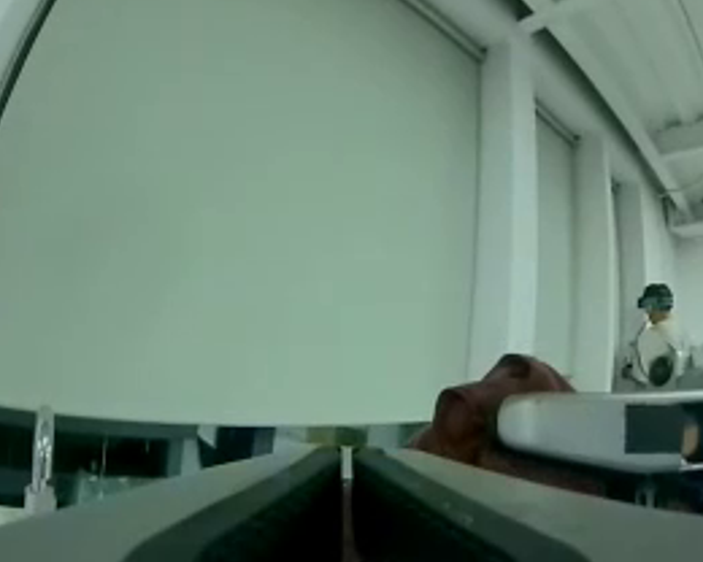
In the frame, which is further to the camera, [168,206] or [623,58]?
[623,58]

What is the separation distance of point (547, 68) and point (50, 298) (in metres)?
2.118

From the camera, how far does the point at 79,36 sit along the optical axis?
28.39 inches

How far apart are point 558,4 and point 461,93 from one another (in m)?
0.595

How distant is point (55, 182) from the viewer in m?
0.706

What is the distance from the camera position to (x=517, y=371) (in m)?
0.176

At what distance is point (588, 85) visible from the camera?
1.999 metres

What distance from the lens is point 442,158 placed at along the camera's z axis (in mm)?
1422

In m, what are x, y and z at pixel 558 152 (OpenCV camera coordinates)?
(1.163, -0.707, 2.090)

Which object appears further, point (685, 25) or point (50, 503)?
point (685, 25)

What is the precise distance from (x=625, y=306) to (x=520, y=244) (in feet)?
5.572

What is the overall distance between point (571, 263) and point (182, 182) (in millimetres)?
2022

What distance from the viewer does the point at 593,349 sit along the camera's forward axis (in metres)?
2.007

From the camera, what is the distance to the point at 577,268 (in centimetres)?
213.2

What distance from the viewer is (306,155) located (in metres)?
1.071

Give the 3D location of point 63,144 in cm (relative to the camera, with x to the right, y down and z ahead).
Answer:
(-59.9, -27.8, 71.3)

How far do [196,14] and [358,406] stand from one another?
115.0 centimetres

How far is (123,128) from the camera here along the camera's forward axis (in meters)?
0.787

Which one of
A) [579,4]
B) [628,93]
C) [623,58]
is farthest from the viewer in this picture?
[628,93]

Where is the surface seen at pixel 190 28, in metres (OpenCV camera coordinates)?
(-0.404, -0.634, 0.876)

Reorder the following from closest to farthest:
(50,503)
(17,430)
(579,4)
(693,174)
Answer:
(50,503) < (17,430) < (579,4) < (693,174)

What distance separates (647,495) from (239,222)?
92.6 cm
